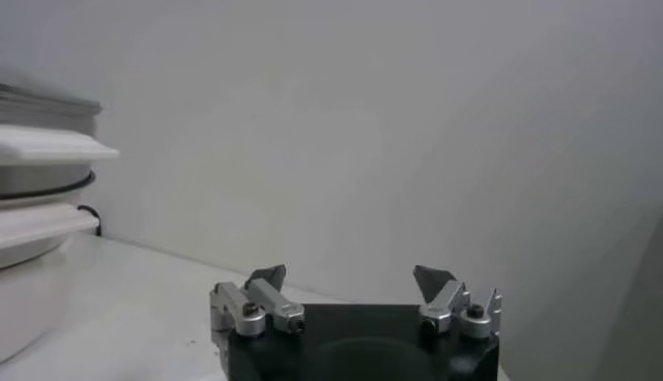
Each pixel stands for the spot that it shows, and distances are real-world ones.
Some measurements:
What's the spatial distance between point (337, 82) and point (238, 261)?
About 32.5 cm
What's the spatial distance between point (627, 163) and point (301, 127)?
About 45.3 cm
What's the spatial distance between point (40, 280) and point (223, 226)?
About 27.3 cm
